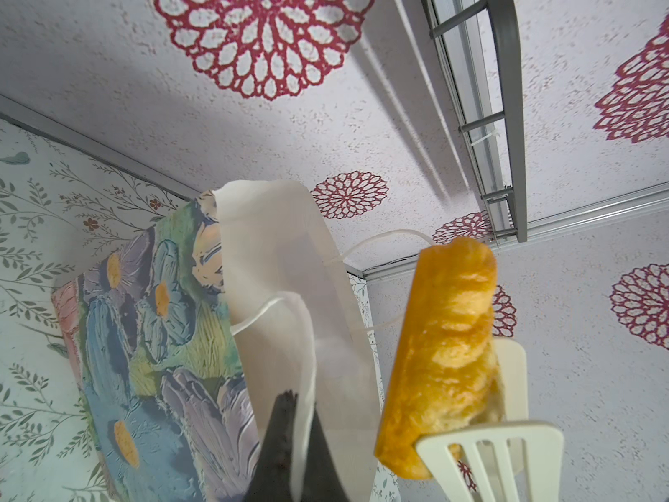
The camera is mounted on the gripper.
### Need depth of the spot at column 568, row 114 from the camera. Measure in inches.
The spot at column 568, row 114 sits about 19.1 in away.

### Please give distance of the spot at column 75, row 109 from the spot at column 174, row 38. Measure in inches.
roughly 6.5 in

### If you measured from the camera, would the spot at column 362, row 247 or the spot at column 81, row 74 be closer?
The spot at column 81, row 74 is nearer the lens.

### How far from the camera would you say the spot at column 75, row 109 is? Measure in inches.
Depth: 12.0 in.

